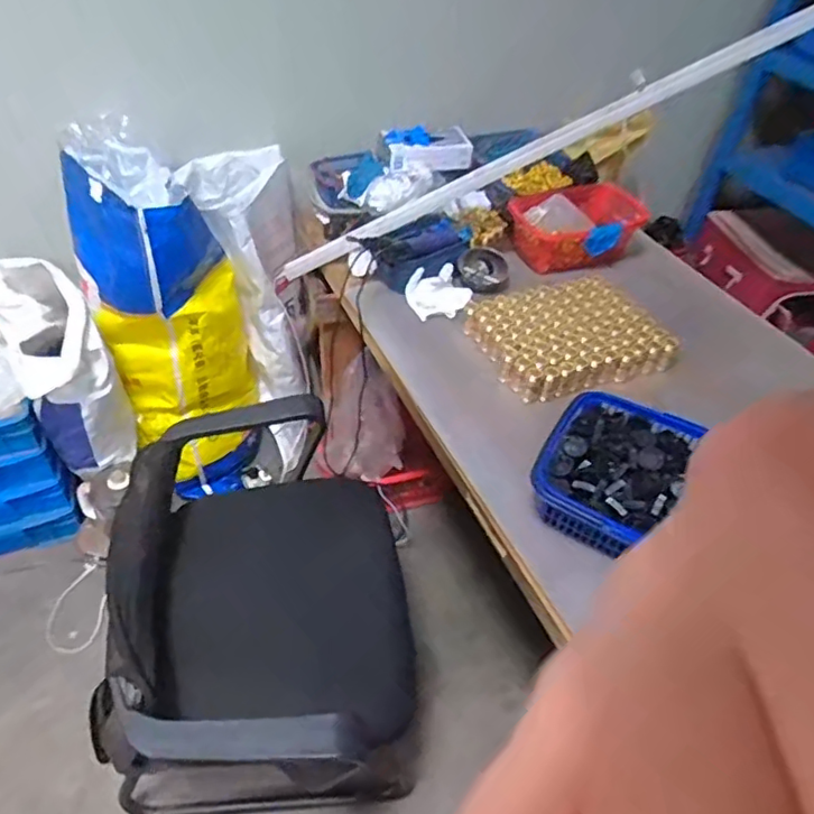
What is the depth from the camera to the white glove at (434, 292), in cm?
135.6
